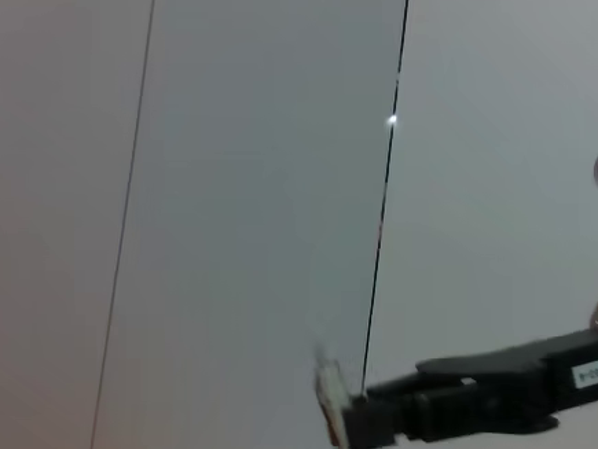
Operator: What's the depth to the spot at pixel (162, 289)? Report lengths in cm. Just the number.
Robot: 62
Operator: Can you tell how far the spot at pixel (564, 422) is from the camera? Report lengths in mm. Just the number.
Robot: 815
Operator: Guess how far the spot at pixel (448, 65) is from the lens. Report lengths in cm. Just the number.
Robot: 92
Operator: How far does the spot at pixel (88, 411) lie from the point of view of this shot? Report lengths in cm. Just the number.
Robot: 56
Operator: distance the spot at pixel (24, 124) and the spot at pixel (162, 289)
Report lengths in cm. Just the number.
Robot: 17
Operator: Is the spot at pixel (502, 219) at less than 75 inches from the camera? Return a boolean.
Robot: True
